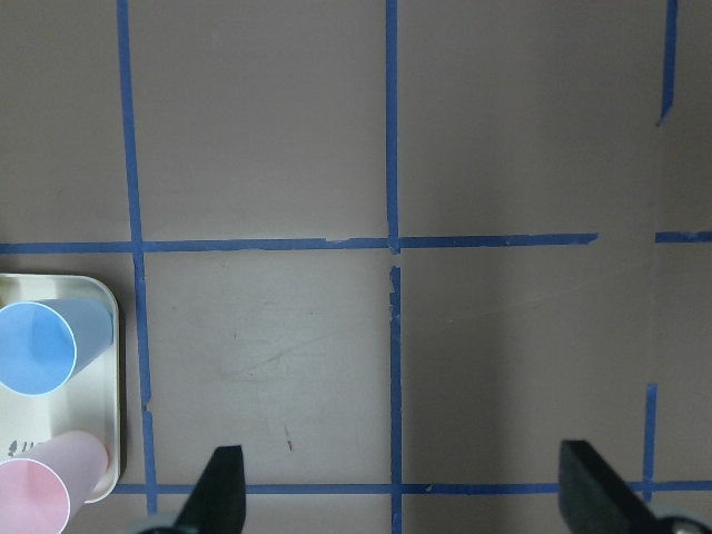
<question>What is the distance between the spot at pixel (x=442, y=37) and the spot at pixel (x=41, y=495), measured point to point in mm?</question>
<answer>549</answer>
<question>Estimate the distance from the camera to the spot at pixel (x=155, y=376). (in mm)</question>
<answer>497</answer>
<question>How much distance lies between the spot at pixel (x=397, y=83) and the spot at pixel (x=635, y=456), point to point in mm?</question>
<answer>416</answer>
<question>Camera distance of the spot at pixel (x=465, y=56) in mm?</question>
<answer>457</answer>
